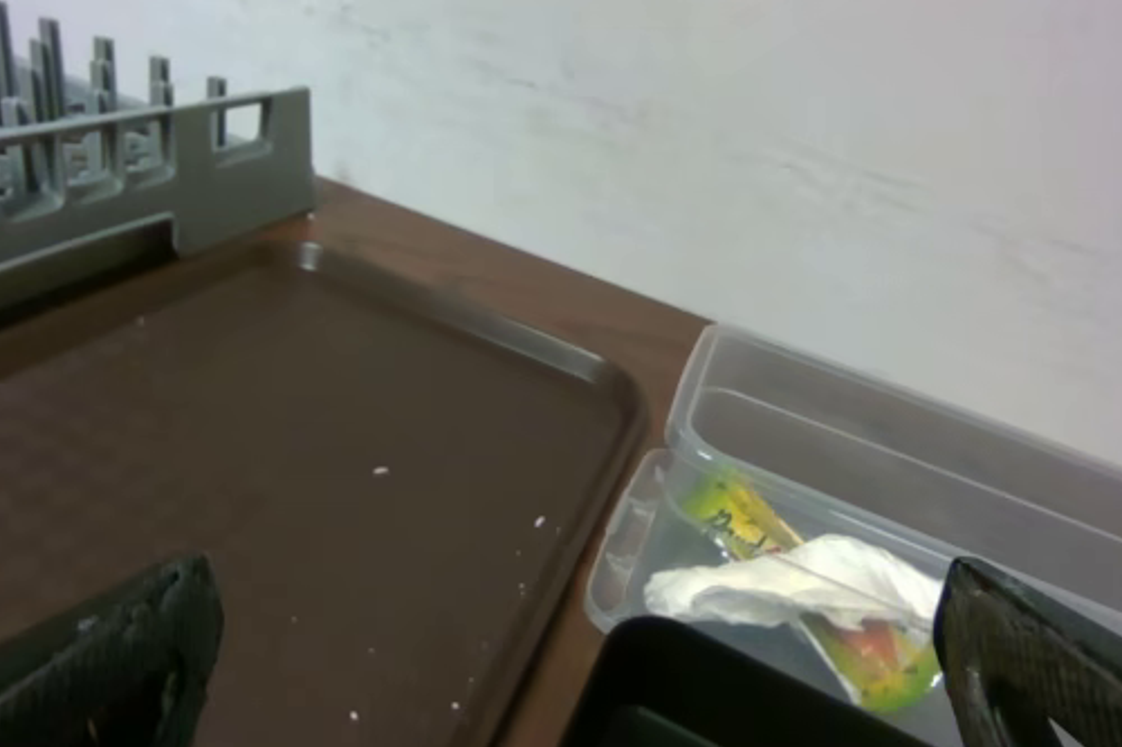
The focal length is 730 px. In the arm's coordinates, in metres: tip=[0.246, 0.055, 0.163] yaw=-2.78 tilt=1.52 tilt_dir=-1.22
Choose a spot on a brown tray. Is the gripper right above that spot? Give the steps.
Brown tray: pixel (182, 420)
Spot straight below the gripper: below the image
Error right in the image: about -0.161 m
Error up in the image: about 0.228 m
Image right, in the arm's axes = (cos(yaw), sin(yaw)) = (cos(-2.78), sin(-2.78)) = (-0.935, -0.354)
Image up, in the arm's axes = (-sin(yaw), cos(yaw)) = (0.354, -0.935)
Move = error right * image right + error up * image up = -0.161 * (-0.935, -0.354) + 0.228 * (0.354, -0.935) = (0.231, -0.156) m
Goal = tip + move = (0.246, 0.055) + (0.231, -0.156) = (0.477, -0.101) m
Distance to move = sqrt(0.231^2 + (-0.156)^2) = 0.279 m
Lined up (within 0.02 m)? 0.279 >= 0.02, so no
